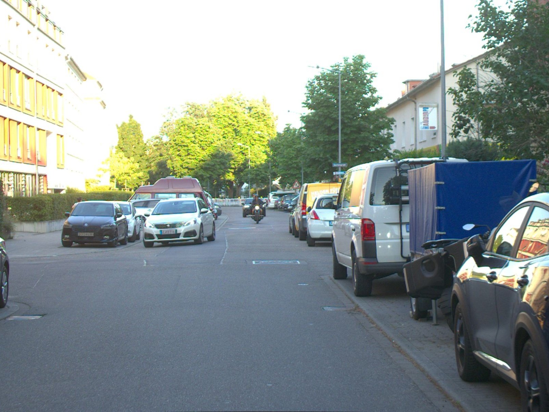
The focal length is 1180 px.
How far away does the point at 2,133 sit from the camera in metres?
71.6

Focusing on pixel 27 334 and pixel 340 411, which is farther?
pixel 27 334

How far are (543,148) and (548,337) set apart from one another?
608 inches

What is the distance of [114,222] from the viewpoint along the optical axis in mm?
36971

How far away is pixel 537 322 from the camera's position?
6835mm

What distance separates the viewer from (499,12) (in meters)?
19.6

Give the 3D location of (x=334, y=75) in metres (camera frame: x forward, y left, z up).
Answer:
(68.55, -3.51, 7.56)

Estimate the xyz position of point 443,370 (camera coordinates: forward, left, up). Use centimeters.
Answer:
(1038, -149, -144)

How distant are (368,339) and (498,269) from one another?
4434mm

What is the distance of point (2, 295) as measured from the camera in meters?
16.1

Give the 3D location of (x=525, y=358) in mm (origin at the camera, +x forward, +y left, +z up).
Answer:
(7153, -1520, -922)

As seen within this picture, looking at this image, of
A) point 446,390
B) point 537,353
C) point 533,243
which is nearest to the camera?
point 533,243

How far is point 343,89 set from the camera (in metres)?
68.4

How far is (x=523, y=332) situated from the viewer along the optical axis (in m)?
7.33

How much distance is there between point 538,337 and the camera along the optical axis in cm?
673

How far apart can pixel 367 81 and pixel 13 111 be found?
2276 cm

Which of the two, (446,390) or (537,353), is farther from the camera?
(446,390)

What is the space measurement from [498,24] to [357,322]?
24.2ft

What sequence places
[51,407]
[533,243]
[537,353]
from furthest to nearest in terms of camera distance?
1. [51,407]
2. [537,353]
3. [533,243]

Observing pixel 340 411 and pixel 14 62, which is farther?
pixel 14 62

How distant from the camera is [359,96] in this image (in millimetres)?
66906

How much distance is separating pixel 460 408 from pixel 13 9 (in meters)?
69.8

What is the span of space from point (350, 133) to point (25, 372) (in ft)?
191
